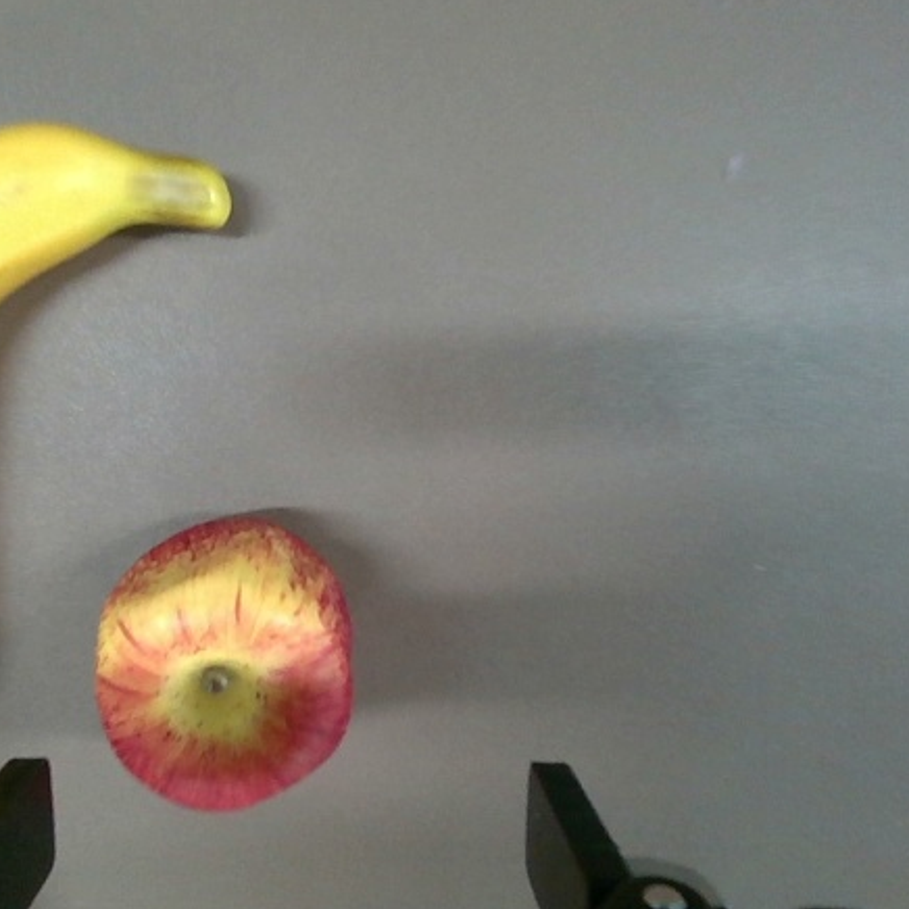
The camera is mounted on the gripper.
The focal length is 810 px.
To slide the banana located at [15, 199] horizontally in the image until it touches the apple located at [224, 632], which way does the banana move, left or right?

right

If the arm picks up the banana and sets it down on the apple, is its sideways motion in the image rightward?

yes

